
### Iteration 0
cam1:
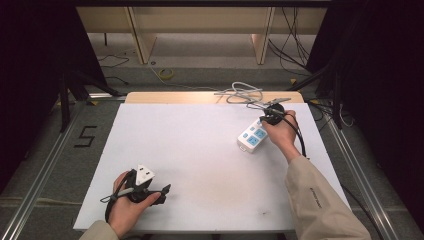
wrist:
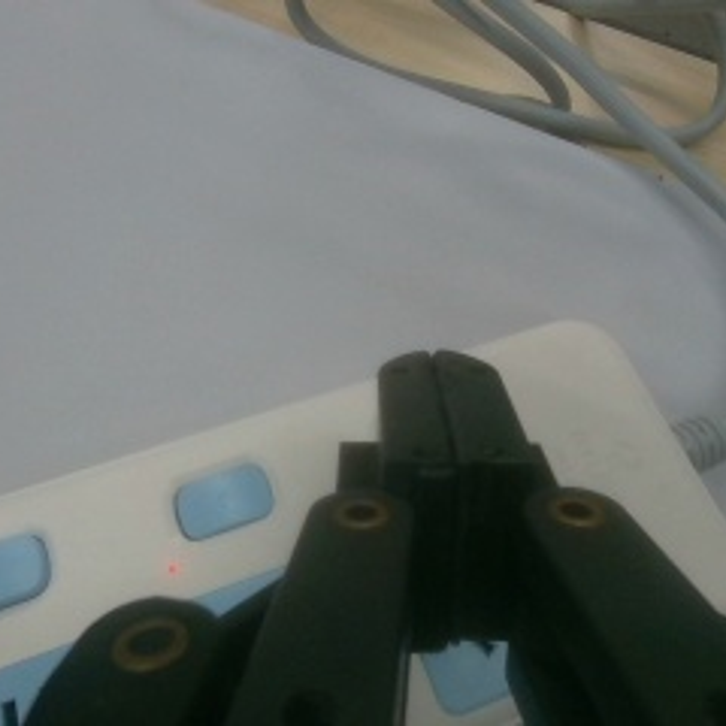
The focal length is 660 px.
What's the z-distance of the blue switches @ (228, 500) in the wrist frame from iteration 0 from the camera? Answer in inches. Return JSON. {"estimate_in": 5.0}

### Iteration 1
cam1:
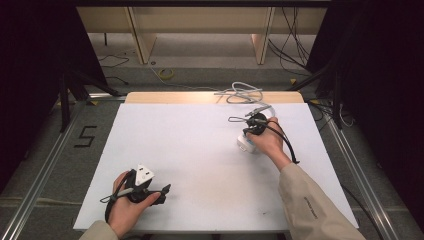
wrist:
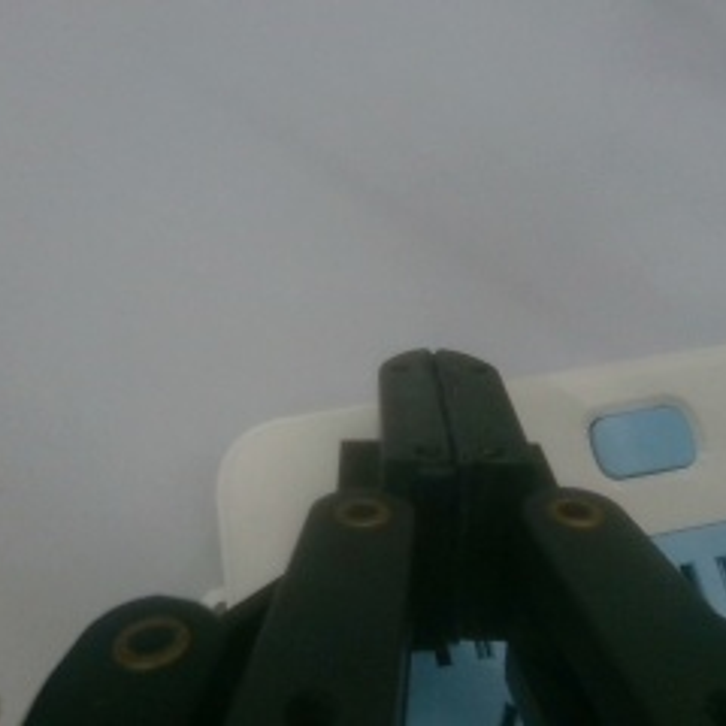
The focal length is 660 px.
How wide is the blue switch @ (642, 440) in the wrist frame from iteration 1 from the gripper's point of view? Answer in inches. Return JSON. {"estimate_in": 0.5}
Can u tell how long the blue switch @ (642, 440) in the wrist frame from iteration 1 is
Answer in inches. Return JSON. {"estimate_in": 0.7}
